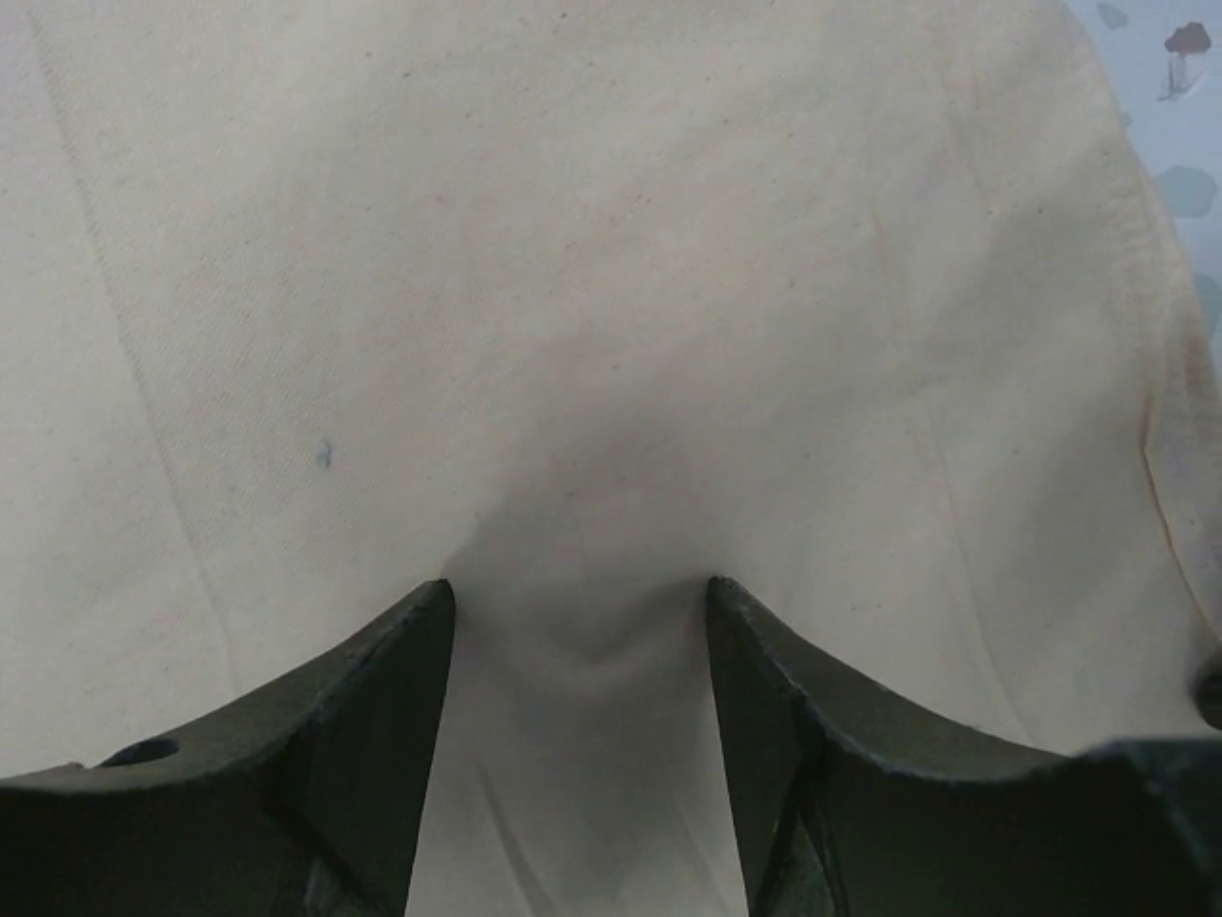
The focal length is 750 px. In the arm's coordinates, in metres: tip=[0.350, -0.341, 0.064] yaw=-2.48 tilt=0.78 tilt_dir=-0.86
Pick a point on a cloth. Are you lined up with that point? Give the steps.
Cloth: pixel (291, 438)
Spot straight below the gripper: (583, 584)
Error right in the picture ≈ -0.057 m
Error up in the picture ≈ 0.029 m
Picture right, in the arm's axes = (cos(yaw), sin(yaw)) = (cos(-2.48), sin(-2.48)) = (-0.789, -0.614)
Picture up, in the arm's axes = (-sin(yaw), cos(yaw)) = (0.614, -0.789)
Move = error right × picture right + error up × picture up = -0.057 × (-0.789, -0.614) + 0.029 × (0.614, -0.789) = (0.063, 0.012) m
Target = tip + move = (0.350, -0.341) + (0.063, 0.012) = (0.413, -0.329) m
Distance to move = √(0.063² + 0.012²) = 0.064 m
Lined up (within 0.02 m)? 0.064 ≥ 0.02, so no
